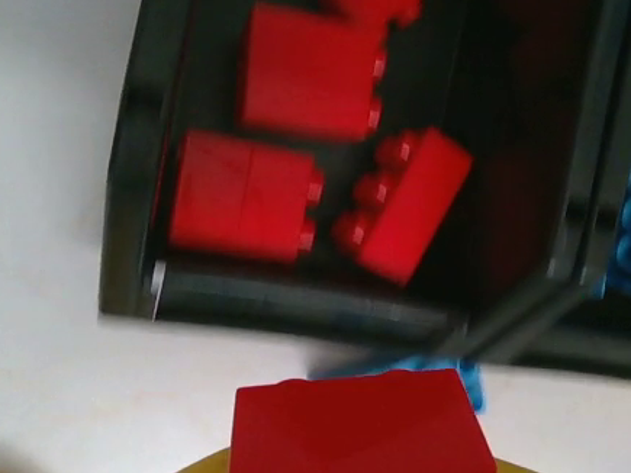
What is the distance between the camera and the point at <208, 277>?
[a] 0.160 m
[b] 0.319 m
a
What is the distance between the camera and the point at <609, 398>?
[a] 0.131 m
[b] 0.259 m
b
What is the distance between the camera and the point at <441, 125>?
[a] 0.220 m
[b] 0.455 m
a
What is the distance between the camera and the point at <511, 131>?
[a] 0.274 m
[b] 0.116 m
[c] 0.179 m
c
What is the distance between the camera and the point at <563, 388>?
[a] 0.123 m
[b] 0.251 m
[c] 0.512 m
b
